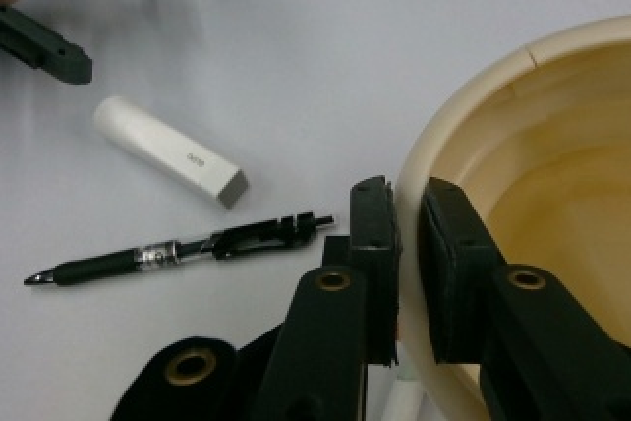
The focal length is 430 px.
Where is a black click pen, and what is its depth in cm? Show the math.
Pixel: (286, 233)
Opposite edges: (26, 285), (333, 223)
Apparent size = sqrt((333 - 26)^2 + (285 - 223)^2) = 313 px
Physical size ≈ 14.5 cm
Depth = focal length * physical size / apparent size = 430 * 14.5 / 313 = 19.9 cm
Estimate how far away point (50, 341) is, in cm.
19.2
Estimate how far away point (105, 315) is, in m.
0.196
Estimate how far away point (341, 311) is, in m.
0.062
